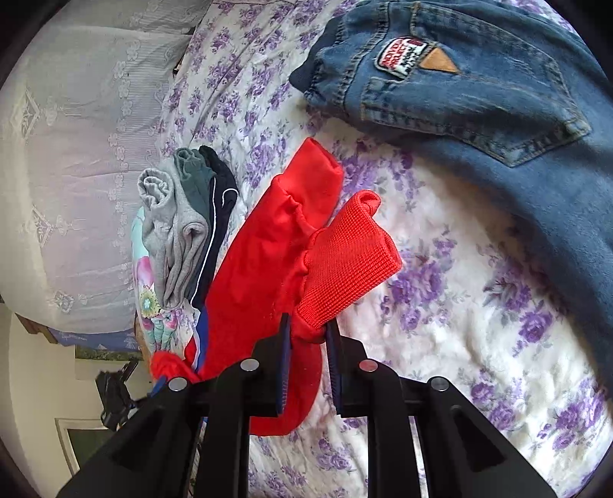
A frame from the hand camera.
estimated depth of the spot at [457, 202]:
11.3 cm
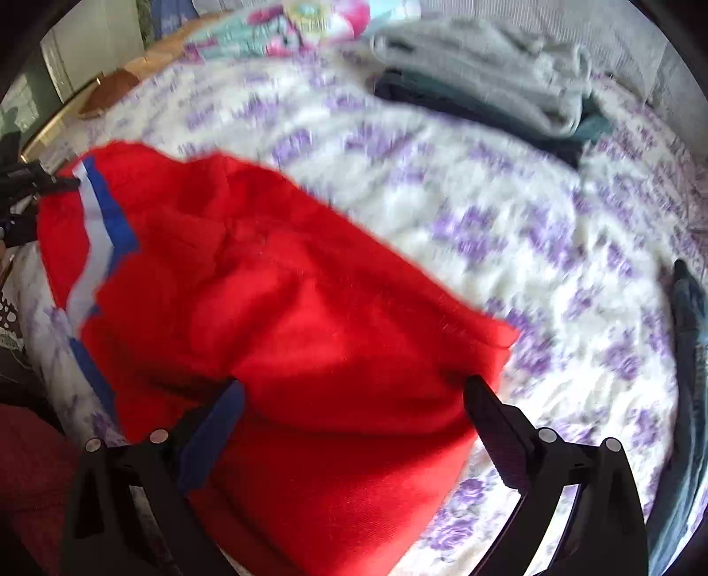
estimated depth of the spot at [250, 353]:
11.0 cm
